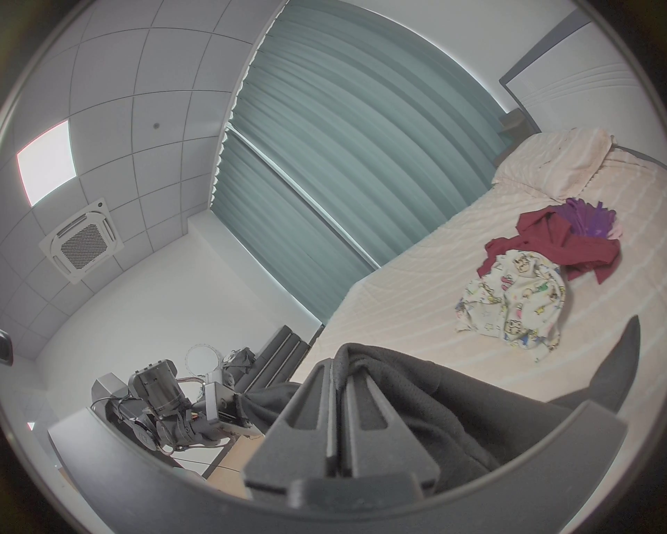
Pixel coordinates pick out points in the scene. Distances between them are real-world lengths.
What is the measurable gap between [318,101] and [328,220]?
3.843 ft

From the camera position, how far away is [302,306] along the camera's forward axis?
9.750 feet

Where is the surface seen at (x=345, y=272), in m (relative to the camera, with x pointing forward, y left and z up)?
(2.187, -0.151, -0.056)

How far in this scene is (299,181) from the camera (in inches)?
70.89

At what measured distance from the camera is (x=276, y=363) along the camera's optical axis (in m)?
2.290

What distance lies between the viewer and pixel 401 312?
0.793 m

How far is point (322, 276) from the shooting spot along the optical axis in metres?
2.414

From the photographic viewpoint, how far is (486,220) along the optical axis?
27.27 inches

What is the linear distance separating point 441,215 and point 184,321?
3418 mm

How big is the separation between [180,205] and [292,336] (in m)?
2.681

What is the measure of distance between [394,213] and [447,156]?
0.665 metres

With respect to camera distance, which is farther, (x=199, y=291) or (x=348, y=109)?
(x=199, y=291)

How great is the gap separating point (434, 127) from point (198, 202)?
333.0cm

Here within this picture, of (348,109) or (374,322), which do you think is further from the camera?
(348,109)

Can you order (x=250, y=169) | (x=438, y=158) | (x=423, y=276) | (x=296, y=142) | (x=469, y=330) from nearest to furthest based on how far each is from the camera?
(x=469, y=330), (x=423, y=276), (x=438, y=158), (x=296, y=142), (x=250, y=169)

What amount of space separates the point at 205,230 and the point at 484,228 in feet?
11.393

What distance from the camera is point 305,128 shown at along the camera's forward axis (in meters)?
1.450

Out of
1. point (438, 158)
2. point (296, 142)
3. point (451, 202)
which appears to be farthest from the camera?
point (296, 142)

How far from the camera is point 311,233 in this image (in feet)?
6.908

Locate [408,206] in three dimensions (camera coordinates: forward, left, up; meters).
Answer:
(1.465, -0.664, 0.535)

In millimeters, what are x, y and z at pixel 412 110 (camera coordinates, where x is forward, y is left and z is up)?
(1026, -610, 1196)

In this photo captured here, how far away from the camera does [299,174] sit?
175.2cm

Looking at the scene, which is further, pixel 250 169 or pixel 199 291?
pixel 199 291
